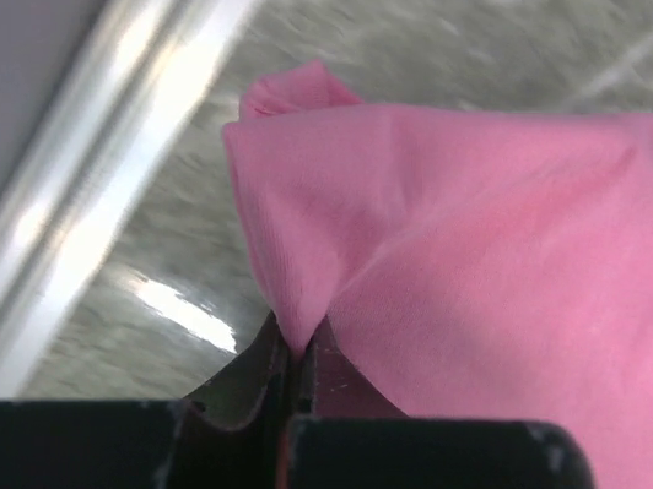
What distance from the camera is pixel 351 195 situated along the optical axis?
5.21 inches

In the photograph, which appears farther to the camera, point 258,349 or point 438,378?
point 438,378

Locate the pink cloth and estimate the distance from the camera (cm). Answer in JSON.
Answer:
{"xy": [301, 321], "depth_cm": 12.7}

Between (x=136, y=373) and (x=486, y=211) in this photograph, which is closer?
(x=486, y=211)

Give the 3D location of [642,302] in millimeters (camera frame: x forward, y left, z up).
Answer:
(154, -102, -19)

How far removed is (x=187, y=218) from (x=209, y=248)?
0.012m

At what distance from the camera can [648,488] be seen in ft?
0.549

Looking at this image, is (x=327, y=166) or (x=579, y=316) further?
(x=579, y=316)

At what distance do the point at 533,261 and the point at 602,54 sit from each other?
0.225 feet

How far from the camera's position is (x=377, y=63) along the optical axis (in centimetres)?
14.9

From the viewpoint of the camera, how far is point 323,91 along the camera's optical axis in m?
0.145

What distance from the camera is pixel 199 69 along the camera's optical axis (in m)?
0.148

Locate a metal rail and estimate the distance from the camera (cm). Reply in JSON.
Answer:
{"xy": [92, 162], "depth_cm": 15.2}

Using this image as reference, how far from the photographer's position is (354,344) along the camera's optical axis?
14.6cm

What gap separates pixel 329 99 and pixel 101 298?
0.100 m

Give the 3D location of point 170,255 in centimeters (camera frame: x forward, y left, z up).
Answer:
(15.9, 5.2, -0.4)

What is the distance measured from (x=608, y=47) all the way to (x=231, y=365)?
0.148 metres

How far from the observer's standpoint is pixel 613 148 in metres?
0.139

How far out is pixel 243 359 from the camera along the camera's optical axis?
0.099 metres
